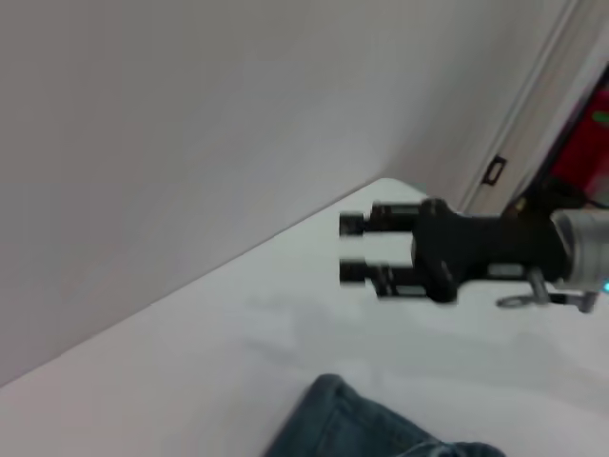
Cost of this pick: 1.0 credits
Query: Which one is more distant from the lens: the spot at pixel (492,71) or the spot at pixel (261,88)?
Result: the spot at pixel (492,71)
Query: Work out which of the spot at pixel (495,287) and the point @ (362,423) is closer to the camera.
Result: the point @ (362,423)
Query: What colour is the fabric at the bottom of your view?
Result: It is dark blue.
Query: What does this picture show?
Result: A black two-pronged gripper reaches in from the right over a white surface, with a piece of dark blue fabric at the bottom.
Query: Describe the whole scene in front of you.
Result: A white surface lies below a plain grey wall, with some dark blue, denim-like fabric at the bottom edge. A black gripper with two prongs extends in from the right. Behind it, at the far right, there is a pale vertical frame and something red.
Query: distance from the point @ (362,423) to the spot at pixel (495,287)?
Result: 0.293 metres
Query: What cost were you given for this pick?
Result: 1.0 credits
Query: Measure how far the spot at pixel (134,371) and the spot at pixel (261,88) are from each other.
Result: 0.240 metres
